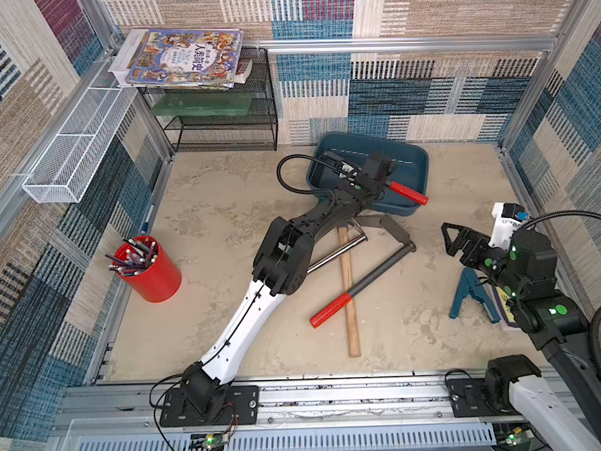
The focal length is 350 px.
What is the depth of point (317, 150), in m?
1.124
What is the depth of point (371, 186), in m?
0.847
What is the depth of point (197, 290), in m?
0.920
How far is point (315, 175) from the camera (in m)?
1.071
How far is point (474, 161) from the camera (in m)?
1.202
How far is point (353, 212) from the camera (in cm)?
79.2
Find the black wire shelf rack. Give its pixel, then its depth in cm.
(251, 132), 121.6 cm
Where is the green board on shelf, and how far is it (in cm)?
(172, 103), 101.2 cm
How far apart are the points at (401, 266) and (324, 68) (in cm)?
60.5
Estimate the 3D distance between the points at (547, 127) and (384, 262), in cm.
64.0
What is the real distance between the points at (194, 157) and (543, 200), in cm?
114.0
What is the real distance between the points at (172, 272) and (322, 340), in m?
0.448
